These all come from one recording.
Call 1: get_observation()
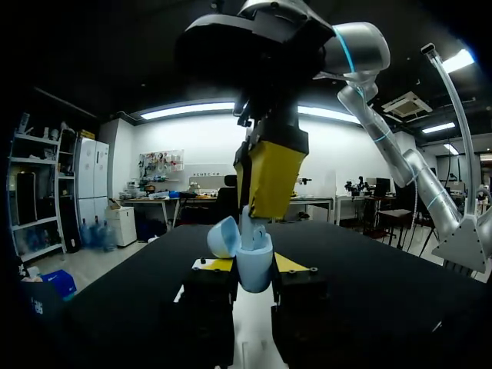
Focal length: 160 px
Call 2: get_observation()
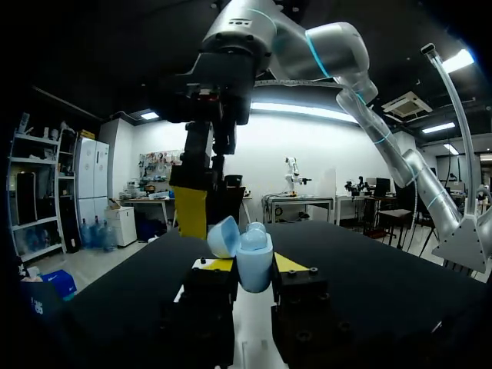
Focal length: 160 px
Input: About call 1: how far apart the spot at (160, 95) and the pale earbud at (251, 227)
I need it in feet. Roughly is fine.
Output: 12
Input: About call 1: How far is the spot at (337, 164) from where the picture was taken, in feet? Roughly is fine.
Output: 10
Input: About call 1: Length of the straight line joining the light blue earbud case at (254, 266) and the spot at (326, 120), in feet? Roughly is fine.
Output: 13
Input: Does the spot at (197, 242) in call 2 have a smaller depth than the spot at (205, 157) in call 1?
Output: yes
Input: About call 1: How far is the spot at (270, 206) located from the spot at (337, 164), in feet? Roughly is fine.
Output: 12
